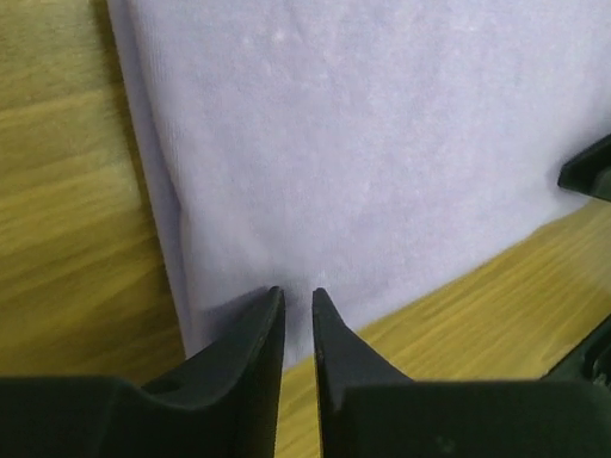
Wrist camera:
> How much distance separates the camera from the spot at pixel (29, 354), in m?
0.117 m.
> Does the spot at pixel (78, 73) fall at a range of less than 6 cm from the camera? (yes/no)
No.
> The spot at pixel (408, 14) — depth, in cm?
15.4 cm.
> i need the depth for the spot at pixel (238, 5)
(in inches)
4.8 in.
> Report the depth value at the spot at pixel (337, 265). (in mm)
166 mm.
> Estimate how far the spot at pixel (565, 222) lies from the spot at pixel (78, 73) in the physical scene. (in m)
0.270 m.
